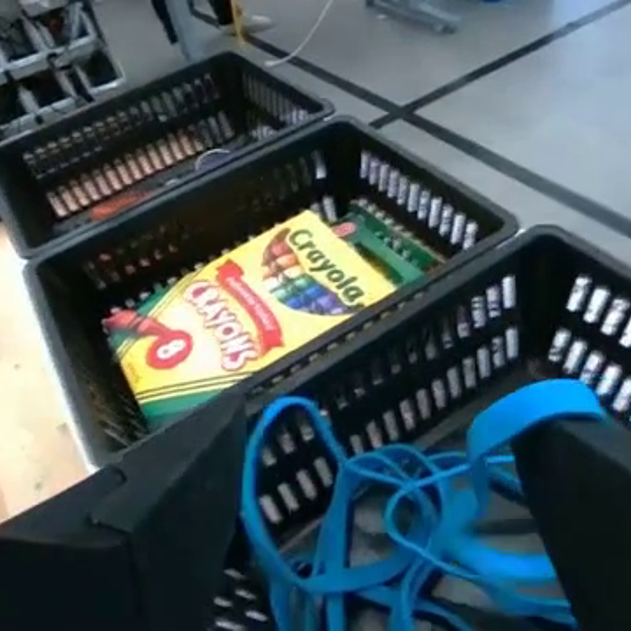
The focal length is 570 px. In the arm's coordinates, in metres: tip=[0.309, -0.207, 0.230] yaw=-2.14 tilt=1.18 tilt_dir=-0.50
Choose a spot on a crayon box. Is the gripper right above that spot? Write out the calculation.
Crayon box: pixel (251, 305)
Going straight down, the gripper lands at: (402, 570)
Offset right in the picture ≈ -0.045 m
Offset up in the picture ≈ 0.092 m
Picture right, in the arm's axes = (cos(yaw), sin(yaw)) = (cos(-2.14), sin(-2.14)) = (-0.539, -0.842)
Picture up, in the arm's axes = (-sin(yaw), cos(yaw)) = (0.842, -0.539)
Move = offset right · picture right + offset up · picture up = -0.045 · (-0.539, -0.842) + 0.092 · (0.842, -0.539) = (0.102, -0.012) m
New position = tip + move = (0.309, -0.207) + (0.102, -0.012) = (0.411, -0.219) m
Length of the move = √(0.102² + (-0.012)²) = 0.103 m
Lined up (within 0.02 m)? 0.103 ≥ 0.02, so no
